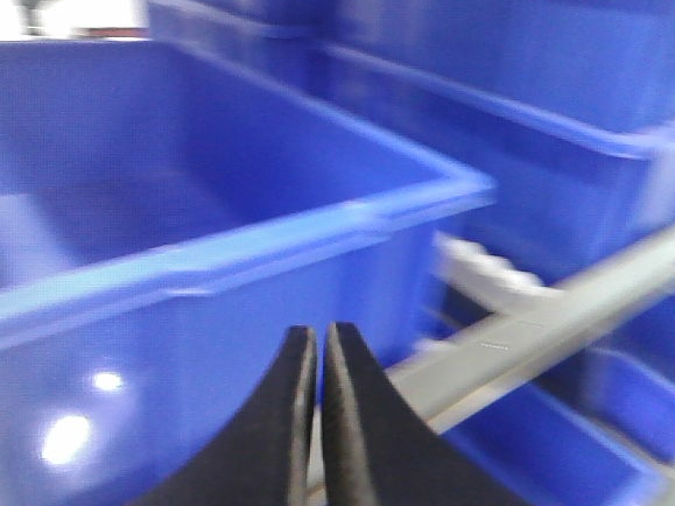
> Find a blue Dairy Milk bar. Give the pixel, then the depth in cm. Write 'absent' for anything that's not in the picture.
absent
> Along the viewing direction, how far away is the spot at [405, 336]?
43.6 centimeters
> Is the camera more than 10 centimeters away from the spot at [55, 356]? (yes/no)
yes
